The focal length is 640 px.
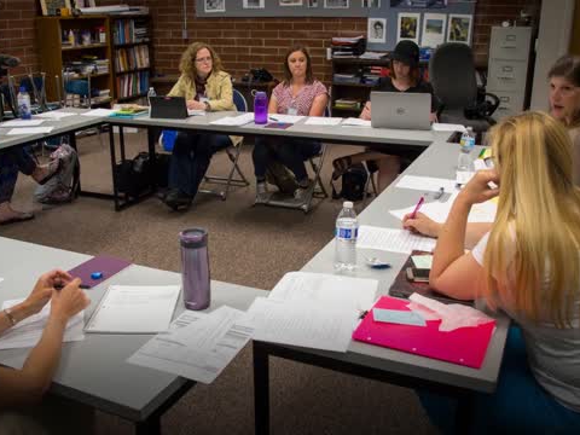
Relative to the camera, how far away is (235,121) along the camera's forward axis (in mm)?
4271

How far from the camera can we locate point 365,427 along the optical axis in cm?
228

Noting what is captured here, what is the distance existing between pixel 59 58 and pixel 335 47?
2.84 m

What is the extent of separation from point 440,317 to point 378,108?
2.58 meters

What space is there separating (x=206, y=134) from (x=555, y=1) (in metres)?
3.25

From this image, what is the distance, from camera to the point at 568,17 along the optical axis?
18.2ft

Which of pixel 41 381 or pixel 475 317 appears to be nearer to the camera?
pixel 41 381

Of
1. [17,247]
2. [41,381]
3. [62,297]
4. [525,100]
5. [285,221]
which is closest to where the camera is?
[41,381]

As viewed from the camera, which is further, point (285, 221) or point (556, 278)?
point (285, 221)

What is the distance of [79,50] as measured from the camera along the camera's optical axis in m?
6.94

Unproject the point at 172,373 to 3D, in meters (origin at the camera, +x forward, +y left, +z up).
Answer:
(1.34, 0.25, -0.33)

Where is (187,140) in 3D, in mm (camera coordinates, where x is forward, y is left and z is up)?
(4622, 745, 560)

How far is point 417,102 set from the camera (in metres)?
3.91

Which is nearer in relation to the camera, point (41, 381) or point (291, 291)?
point (41, 381)

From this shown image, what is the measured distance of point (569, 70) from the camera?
2.57 metres

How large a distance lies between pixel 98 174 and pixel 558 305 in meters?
4.86

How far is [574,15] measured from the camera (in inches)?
221

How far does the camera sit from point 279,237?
13.5 feet

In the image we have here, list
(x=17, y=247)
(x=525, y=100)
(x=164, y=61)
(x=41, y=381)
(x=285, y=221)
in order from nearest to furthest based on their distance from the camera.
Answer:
(x=41, y=381) → (x=17, y=247) → (x=285, y=221) → (x=525, y=100) → (x=164, y=61)

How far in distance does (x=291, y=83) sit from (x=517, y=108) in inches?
98.9

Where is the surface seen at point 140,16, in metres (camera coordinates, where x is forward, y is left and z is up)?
(7.53, 1.78, 2.40)

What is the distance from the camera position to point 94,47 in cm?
703

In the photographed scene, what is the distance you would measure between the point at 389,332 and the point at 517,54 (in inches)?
204
